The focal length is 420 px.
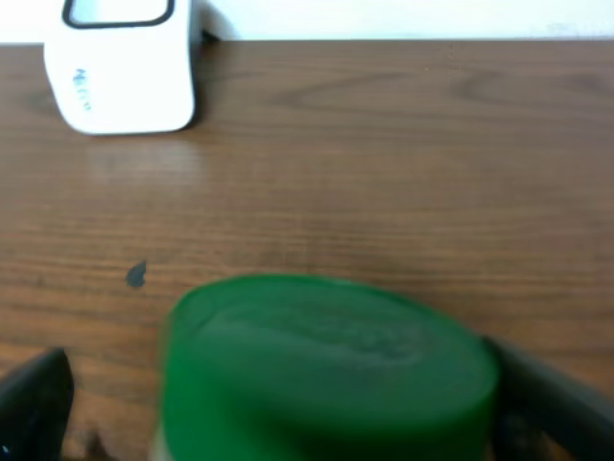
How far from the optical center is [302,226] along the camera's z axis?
0.730 feet

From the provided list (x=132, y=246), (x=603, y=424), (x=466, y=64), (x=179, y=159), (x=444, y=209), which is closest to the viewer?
(x=603, y=424)

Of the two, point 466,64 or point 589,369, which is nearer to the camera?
point 589,369

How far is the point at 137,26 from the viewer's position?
0.795ft

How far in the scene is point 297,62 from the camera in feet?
1.158

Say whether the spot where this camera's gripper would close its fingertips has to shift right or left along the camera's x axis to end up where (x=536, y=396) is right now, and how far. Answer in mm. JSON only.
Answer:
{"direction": "right", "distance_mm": 48}

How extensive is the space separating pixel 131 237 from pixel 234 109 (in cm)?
13.4

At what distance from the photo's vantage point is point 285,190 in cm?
24.1

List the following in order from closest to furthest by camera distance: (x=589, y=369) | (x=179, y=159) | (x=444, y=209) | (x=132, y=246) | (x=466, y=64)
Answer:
1. (x=589, y=369)
2. (x=132, y=246)
3. (x=444, y=209)
4. (x=179, y=159)
5. (x=466, y=64)

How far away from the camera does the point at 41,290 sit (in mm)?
186

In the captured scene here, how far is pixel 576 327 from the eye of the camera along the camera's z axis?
18.8 cm

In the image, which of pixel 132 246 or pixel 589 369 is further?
pixel 132 246

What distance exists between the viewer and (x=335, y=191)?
242mm

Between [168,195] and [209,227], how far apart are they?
0.124 feet

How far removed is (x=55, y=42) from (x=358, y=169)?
200 mm

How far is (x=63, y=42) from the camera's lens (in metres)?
0.235

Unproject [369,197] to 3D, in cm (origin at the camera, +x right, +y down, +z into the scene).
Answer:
(3.4, -1.8, 24.0)

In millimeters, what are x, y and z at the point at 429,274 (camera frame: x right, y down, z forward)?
(57, 21, 204)

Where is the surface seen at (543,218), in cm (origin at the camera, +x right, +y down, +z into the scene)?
(12.5, -0.6, 23.3)

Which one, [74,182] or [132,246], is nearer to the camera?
[132,246]

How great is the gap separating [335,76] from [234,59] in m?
0.091

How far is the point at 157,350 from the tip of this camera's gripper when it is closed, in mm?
93

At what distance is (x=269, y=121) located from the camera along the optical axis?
29.1 cm

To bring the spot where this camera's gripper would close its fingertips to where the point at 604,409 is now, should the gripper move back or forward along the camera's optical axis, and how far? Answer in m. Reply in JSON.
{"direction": "back", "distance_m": 0.028}

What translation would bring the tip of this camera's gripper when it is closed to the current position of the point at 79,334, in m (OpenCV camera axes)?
(-0.089, 0.011, 0.077)

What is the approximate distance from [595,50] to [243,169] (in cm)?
33.0

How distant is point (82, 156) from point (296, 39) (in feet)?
0.743
